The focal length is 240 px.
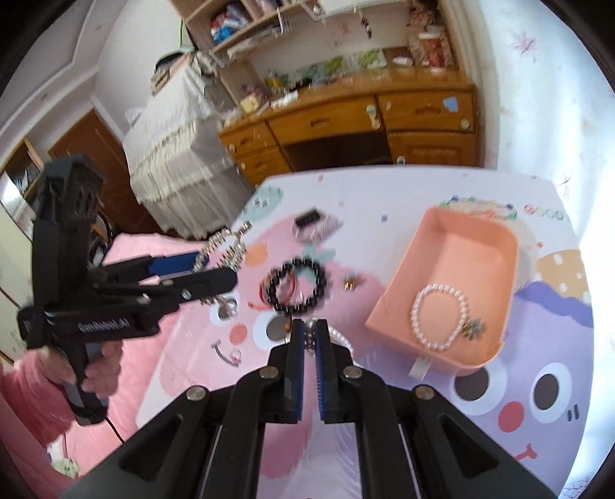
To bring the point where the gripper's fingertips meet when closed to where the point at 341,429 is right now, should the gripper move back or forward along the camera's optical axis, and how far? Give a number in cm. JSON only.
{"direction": "forward", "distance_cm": 7.1}

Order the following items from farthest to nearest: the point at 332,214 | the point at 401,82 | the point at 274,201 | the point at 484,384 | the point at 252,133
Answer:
the point at 252,133 > the point at 401,82 > the point at 274,201 > the point at 332,214 > the point at 484,384

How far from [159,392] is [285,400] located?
407 mm

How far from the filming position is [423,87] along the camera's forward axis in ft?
1.689

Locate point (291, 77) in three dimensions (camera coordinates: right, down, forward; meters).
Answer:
(-0.101, -1.129, 1.087)

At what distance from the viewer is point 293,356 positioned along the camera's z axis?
0.091m

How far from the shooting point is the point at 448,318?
0.222m

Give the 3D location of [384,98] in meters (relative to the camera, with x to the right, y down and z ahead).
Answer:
(0.255, -0.554, 0.612)

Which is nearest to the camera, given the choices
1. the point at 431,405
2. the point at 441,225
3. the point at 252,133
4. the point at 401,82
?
the point at 431,405

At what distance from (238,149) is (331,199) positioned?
0.912 metres

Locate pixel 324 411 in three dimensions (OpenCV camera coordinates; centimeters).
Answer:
(0.5, 4.8, 6.6)

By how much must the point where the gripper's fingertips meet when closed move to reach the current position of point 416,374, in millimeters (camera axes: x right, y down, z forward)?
(98, 65, 53)

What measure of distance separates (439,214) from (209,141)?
1.293 metres

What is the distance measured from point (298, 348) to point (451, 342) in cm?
19.4

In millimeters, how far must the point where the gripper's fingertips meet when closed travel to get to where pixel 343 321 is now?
156

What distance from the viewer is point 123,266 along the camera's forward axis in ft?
0.513

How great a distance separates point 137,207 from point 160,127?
197.8 cm

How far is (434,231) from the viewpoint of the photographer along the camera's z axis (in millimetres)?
278

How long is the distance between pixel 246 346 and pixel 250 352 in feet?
0.042

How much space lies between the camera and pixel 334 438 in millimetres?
196

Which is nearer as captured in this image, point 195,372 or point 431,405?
point 431,405

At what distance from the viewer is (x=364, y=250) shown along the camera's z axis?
1.070 feet

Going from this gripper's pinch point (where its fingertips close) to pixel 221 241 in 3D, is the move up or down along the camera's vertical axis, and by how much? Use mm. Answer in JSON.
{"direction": "up", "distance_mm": 57}

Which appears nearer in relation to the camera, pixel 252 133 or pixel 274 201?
pixel 274 201

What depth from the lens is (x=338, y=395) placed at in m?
0.072

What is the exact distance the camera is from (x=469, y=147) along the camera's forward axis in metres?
0.608

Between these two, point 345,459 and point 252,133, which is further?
point 252,133
